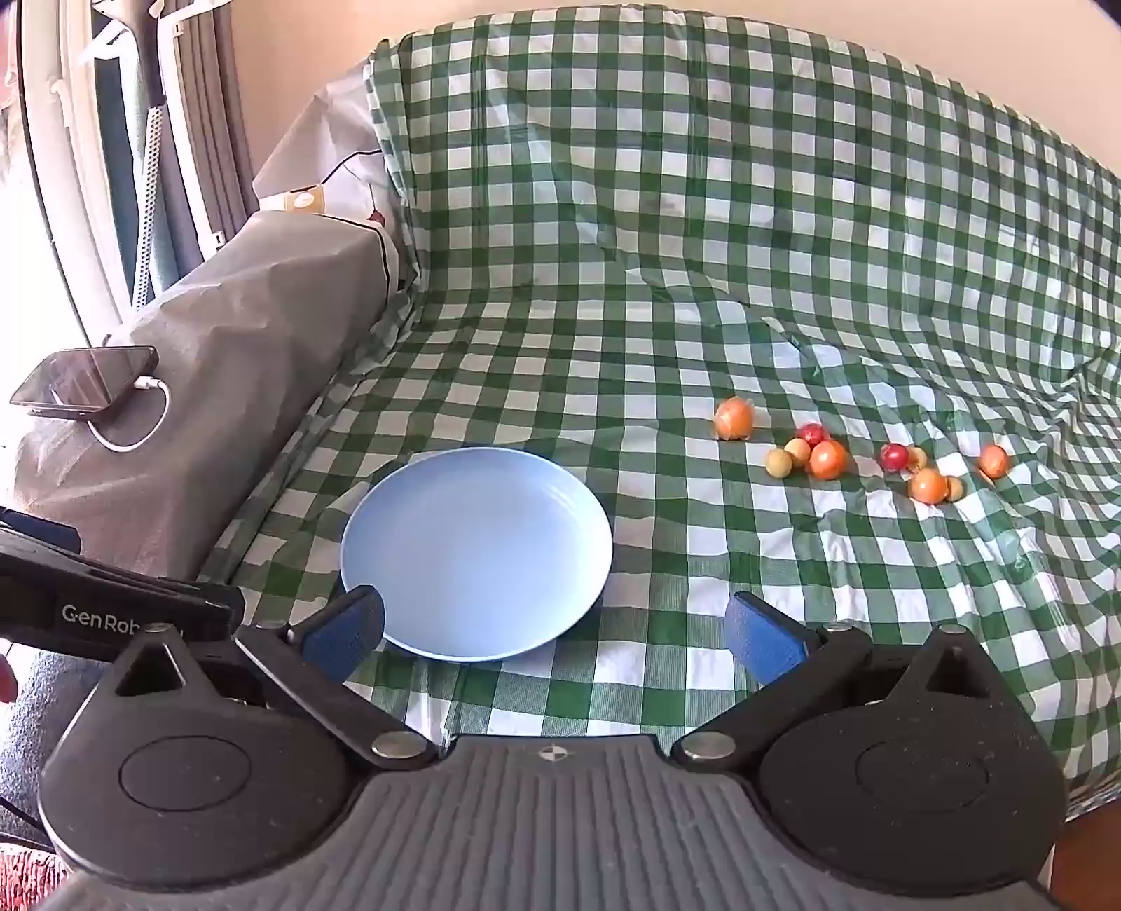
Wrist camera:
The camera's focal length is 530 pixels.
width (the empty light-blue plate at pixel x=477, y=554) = 196 mm.
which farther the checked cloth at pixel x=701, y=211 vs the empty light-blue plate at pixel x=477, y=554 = The checked cloth.
